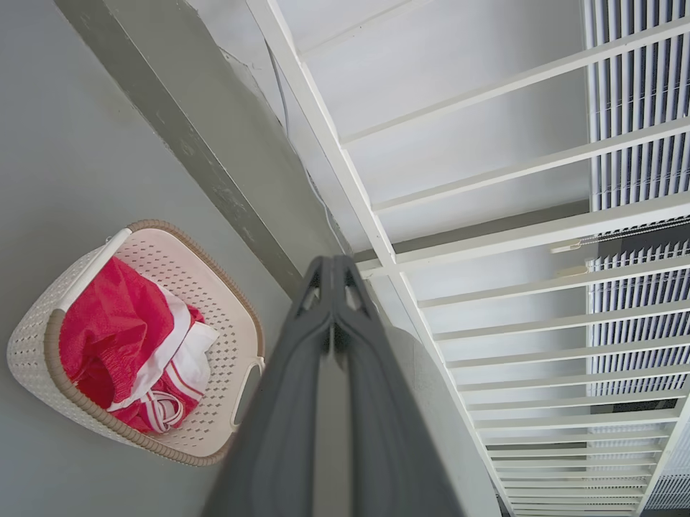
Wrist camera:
| the surface at (415, 90) camera depth | 87.9 cm |
| d(the surface at (485, 54), the surface at (645, 215)) | 50.4 cm |
| range to the surface at (434, 72) | 84.6 cm |
| camera-to-surface at (683, 268) distance | 84.8 cm |
| the surface at (563, 237) depth (from camera) | 85.0 cm |
| the surface at (485, 54) observed depth | 80.9 cm |
| more distant: the surface at (493, 322) or the surface at (645, 215) | the surface at (493, 322) |
